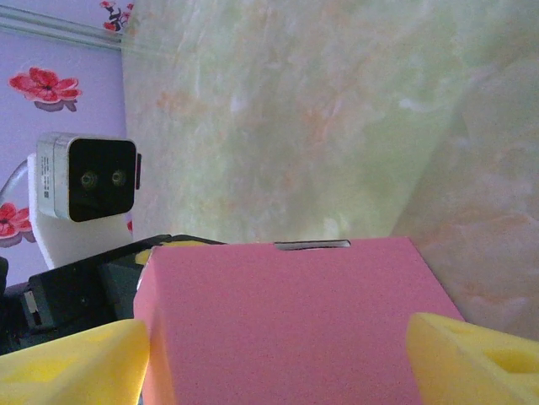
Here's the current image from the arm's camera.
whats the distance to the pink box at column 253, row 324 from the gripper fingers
0.017 meters

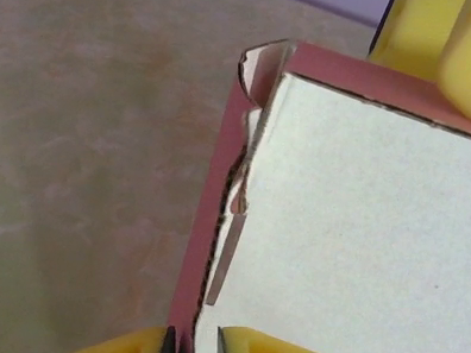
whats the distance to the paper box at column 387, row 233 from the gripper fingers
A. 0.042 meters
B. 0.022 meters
A

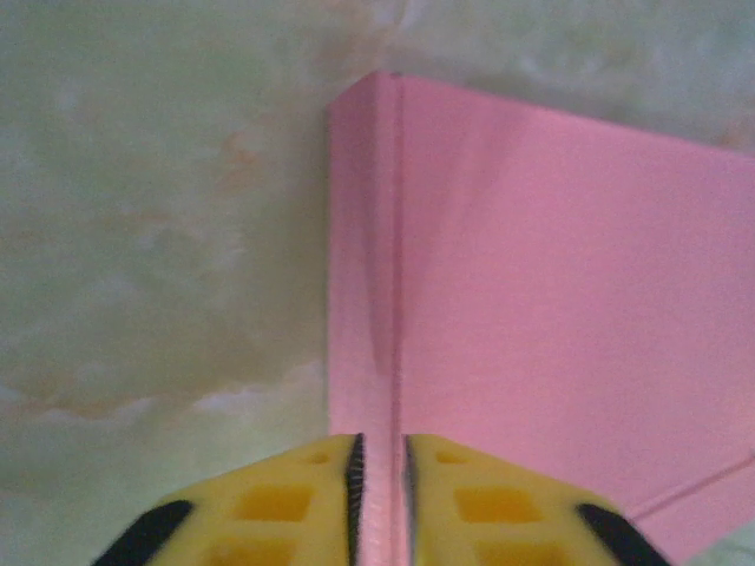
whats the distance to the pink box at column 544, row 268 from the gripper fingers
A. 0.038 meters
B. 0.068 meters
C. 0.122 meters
B

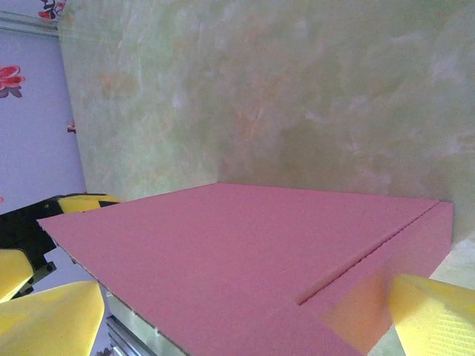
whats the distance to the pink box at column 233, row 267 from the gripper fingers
0.010 meters

